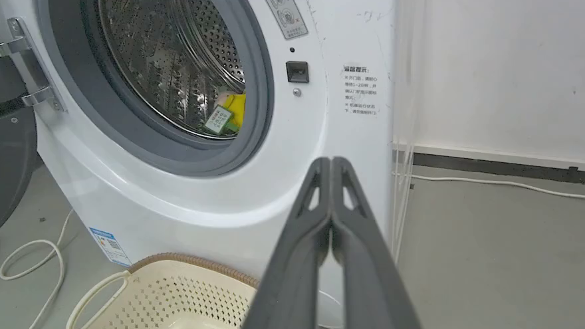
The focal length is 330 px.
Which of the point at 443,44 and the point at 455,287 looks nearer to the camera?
the point at 455,287

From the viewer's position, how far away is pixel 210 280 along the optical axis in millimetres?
585

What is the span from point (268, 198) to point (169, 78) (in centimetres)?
33.3

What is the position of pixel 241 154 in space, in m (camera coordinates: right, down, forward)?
(-0.065, -0.013, 0.426)

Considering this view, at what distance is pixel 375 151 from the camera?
1.045 ft

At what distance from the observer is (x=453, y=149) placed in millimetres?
852

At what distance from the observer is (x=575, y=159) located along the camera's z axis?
2.395 feet

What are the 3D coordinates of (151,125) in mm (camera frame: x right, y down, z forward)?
(-234, -65, 563)

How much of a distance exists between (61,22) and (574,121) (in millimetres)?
989

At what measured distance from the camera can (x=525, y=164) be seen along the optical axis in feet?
2.57

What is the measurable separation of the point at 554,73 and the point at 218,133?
0.72 m

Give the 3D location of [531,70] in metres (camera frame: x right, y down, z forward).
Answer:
(0.529, -0.207, 0.666)

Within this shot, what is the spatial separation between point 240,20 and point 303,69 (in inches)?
3.02

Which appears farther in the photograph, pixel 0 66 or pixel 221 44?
pixel 221 44

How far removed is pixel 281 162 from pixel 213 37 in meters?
0.38

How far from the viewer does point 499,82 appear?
70.7 centimetres

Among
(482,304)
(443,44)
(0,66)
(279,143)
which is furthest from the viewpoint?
(443,44)

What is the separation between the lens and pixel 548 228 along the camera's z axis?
0.69 m

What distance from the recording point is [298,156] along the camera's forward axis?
388mm

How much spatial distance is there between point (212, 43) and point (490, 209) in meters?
0.74

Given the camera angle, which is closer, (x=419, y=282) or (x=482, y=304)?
(x=482, y=304)

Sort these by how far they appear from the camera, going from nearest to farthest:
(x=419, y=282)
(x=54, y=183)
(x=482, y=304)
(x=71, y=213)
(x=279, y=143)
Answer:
(x=279, y=143), (x=482, y=304), (x=419, y=282), (x=71, y=213), (x=54, y=183)

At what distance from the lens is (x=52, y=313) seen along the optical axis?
28.78 inches
